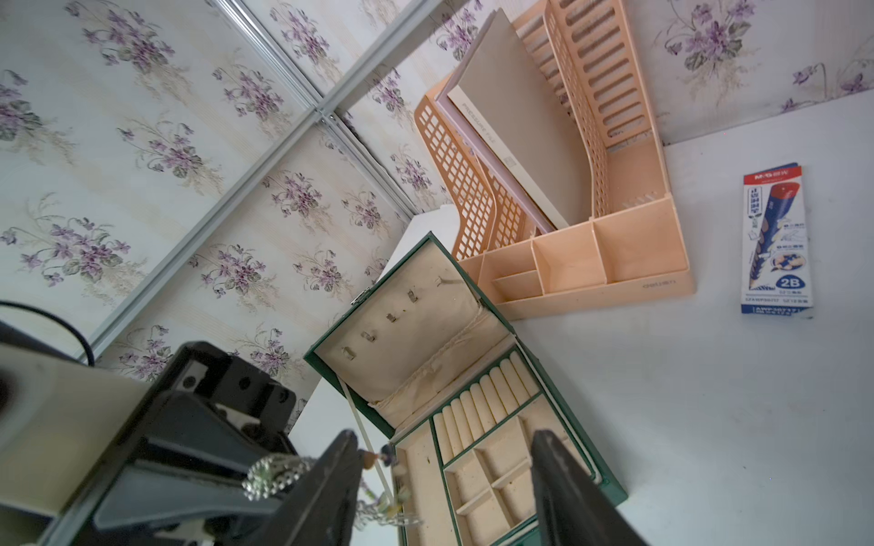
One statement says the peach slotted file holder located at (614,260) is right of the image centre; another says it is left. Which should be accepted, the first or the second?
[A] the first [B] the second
[A] the first
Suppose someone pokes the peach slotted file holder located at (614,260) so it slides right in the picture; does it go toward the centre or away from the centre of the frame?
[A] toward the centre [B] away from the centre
[B] away from the centre
